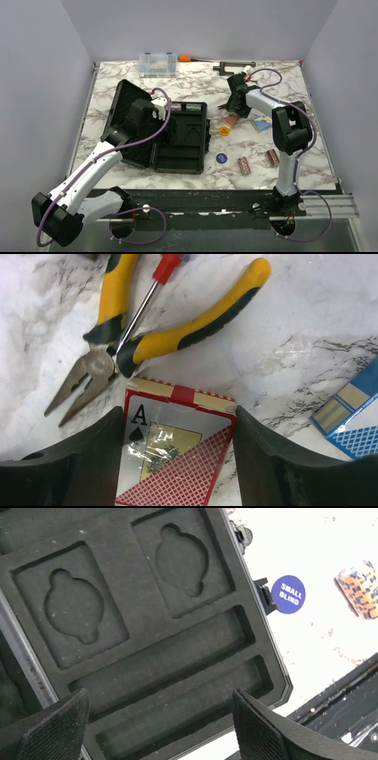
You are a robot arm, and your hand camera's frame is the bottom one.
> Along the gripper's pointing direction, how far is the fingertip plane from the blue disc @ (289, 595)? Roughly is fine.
8 in
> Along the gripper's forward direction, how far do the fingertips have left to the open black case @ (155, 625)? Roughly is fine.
4 in
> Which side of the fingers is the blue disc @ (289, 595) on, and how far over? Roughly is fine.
6 in to the right
